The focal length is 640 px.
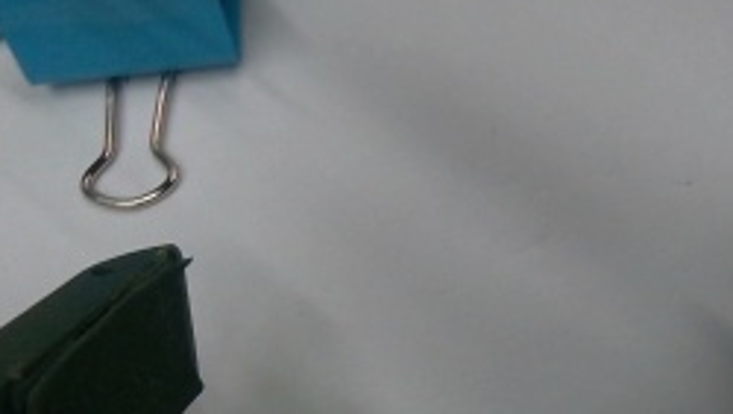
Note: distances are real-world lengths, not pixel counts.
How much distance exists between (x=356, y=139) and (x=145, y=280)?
0.06 m

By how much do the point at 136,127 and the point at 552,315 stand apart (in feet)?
0.29

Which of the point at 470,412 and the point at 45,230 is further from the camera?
the point at 45,230

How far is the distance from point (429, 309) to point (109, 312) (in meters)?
0.05

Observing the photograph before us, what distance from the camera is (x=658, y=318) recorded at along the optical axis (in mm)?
102

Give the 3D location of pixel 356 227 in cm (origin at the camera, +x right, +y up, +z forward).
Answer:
(-0.1, -0.4, 11.8)

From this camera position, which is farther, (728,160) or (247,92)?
(247,92)

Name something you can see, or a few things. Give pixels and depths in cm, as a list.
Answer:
- blue clip (109, 22): 12.5 cm

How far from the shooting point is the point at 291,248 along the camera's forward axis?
11.8 centimetres

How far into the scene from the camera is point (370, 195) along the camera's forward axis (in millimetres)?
120

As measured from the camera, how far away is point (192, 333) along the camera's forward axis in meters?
0.09

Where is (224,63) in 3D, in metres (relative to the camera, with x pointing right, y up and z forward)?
(-0.029, 0.029, 0.138)

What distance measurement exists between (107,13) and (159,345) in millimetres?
70

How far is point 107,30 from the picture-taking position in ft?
0.41

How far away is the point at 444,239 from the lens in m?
0.11

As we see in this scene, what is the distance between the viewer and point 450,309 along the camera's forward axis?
108 millimetres

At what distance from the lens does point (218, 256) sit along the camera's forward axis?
4.69 inches
